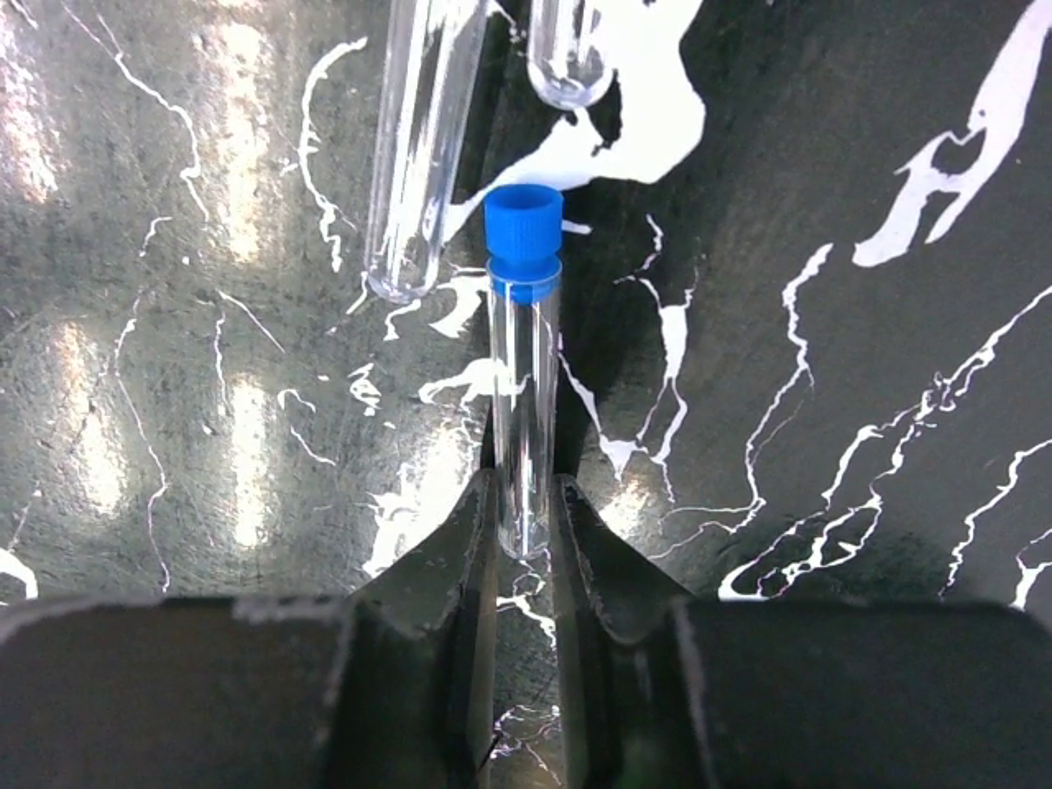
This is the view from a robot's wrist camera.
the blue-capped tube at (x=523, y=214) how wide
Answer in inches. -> 0.5 inches
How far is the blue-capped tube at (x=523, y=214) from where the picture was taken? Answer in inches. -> 3.9 inches
